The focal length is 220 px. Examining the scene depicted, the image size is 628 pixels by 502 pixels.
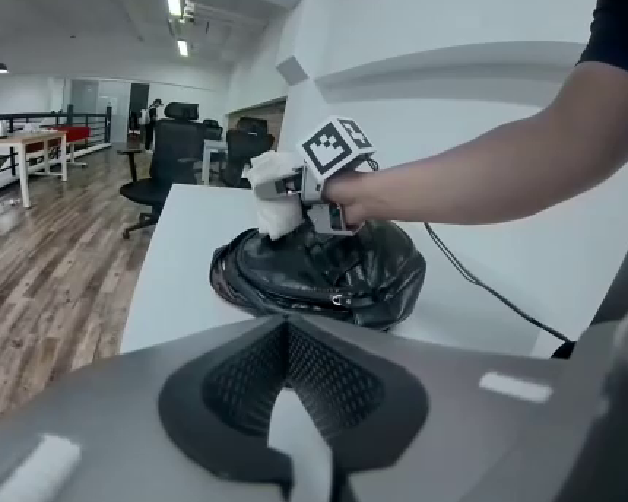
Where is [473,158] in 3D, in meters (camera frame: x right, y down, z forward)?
(0.173, -0.091, 0.198)

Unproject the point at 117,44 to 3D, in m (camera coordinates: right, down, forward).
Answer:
(-4.116, -4.250, 2.284)

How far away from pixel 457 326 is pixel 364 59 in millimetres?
1257

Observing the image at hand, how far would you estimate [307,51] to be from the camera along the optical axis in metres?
1.21

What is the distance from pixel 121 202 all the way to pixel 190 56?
413.8cm

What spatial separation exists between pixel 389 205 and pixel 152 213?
215.1 cm

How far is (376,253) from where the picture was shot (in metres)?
0.36

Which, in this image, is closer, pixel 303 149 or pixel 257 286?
pixel 303 149

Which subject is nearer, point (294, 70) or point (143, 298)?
point (143, 298)

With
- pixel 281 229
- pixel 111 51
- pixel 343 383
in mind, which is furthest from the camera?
pixel 111 51

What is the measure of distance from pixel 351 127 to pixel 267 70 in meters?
3.15

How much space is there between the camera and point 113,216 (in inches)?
65.96

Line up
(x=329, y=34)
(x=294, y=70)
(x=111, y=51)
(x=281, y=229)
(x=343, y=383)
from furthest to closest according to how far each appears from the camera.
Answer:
(x=111, y=51) > (x=294, y=70) > (x=329, y=34) > (x=281, y=229) > (x=343, y=383)

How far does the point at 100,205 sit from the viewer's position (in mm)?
1755

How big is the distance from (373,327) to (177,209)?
582 mm

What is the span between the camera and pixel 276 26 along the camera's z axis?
2.10 meters

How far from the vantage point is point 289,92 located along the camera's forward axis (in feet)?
5.32

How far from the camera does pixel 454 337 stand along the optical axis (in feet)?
1.19

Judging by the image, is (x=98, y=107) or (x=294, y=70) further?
(x=98, y=107)

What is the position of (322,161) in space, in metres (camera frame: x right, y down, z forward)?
(0.012, -0.117, 0.274)

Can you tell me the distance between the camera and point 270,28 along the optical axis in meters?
2.26

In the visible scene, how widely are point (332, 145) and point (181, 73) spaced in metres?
5.83

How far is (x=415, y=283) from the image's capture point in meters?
0.32
